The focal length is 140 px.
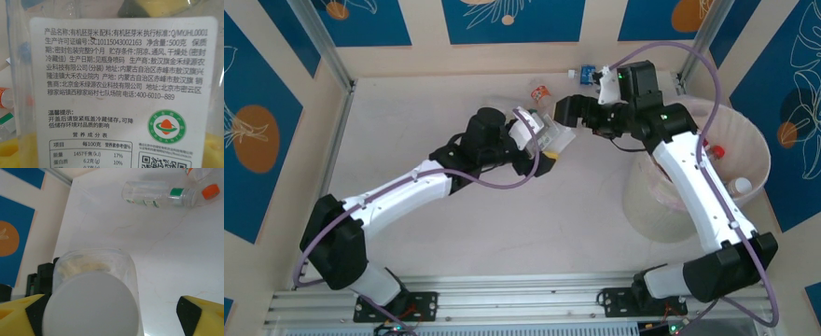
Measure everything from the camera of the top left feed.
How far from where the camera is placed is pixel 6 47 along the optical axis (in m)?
0.453

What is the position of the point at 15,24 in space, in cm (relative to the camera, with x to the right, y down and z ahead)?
(-30.9, -18.9, 43.7)

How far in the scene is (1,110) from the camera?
1.168 ft

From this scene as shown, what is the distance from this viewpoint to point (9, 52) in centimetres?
46.4

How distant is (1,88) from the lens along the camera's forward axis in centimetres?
34.0

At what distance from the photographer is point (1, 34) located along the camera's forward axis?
1.403 feet

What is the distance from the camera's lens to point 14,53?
455 mm

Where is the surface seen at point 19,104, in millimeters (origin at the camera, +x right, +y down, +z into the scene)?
(-233, 51, 342)

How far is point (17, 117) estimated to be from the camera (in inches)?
12.99

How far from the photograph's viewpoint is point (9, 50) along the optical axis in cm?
46.3

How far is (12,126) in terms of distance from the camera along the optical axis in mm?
327
